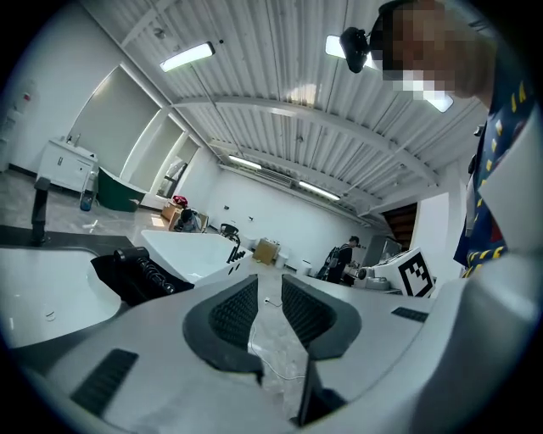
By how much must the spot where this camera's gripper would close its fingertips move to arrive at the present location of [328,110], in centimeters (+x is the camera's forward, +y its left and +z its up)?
(137.4, -87.0, 158.2)

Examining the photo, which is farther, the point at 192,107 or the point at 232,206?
the point at 232,206

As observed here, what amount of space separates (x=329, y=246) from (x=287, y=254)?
5.275 feet

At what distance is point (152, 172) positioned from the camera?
280.2cm

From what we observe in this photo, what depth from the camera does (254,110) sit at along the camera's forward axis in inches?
81.90

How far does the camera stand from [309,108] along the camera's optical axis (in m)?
1.580

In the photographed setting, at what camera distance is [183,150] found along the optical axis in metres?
3.513

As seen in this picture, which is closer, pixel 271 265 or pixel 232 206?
pixel 271 265

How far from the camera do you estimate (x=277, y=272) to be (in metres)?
3.563

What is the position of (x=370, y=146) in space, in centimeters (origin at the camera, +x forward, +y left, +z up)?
(167.5, -170.0, 114.2)

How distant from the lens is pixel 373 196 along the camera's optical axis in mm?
2934

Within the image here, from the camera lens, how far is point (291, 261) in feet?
14.788

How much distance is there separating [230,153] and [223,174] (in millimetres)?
1236

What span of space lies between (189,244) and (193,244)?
6.6 centimetres

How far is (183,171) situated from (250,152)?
253.5cm

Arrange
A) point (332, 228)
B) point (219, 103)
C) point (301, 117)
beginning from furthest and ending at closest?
point (332, 228) → point (219, 103) → point (301, 117)

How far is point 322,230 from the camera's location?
452.7cm

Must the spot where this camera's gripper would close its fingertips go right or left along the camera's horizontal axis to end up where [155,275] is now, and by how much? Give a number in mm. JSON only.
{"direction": "left", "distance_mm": 375}

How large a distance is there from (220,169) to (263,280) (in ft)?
15.688

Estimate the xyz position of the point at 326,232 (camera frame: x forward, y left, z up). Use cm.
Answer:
(449.9, -211.6, -70.2)

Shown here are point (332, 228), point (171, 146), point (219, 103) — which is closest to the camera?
point (219, 103)

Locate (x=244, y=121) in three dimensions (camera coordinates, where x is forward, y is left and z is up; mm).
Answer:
(2508, 554, 2095)

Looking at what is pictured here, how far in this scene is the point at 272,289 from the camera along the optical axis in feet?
7.769

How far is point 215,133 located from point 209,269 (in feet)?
13.366

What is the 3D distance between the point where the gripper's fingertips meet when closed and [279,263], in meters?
4.310

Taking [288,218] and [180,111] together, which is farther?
[288,218]

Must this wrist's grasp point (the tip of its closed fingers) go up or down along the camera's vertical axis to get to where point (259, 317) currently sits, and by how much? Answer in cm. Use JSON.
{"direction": "down", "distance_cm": 129.8}
